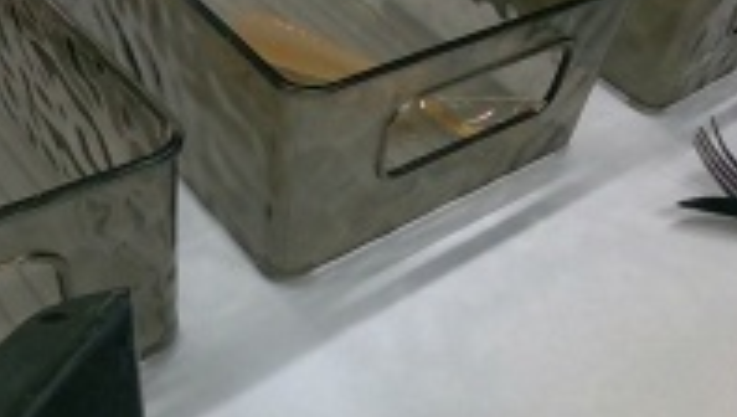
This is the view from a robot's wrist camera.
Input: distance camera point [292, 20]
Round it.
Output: The depth is 37 cm.
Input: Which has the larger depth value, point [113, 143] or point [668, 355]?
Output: Point [668, 355] sits farther back.
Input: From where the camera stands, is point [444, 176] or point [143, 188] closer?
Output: point [143, 188]
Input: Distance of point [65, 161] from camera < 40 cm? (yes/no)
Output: Yes
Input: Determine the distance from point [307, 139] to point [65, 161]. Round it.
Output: Roughly 9 cm in a straight line.
